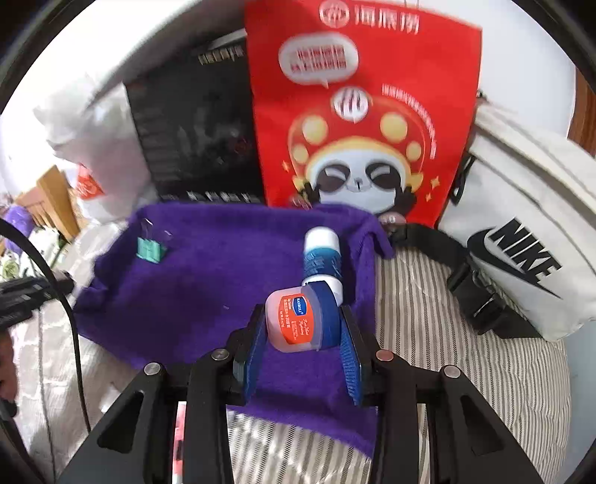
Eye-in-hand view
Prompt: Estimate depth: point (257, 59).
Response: 16.1cm.

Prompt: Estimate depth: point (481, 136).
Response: 16.5cm.

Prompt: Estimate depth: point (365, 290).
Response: 19.0cm.

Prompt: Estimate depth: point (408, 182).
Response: 22.8cm.

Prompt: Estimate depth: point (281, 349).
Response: 10.6cm.

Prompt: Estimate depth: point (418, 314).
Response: 20.7cm.

